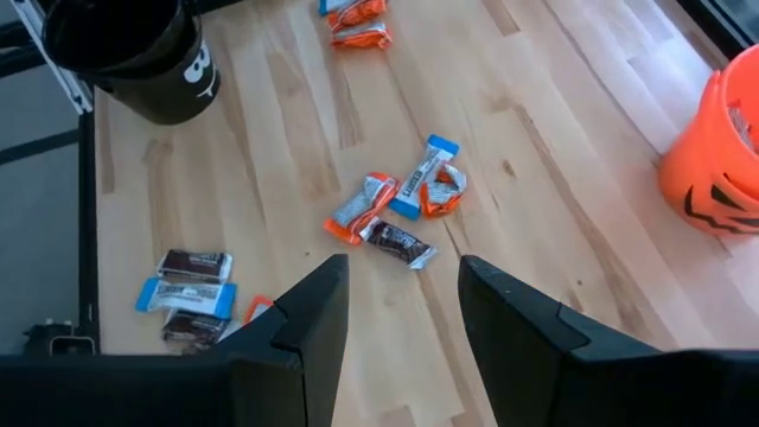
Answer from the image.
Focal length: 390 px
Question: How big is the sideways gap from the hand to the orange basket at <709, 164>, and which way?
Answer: 249 millimeters right

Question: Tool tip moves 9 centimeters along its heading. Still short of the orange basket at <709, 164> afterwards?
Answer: yes

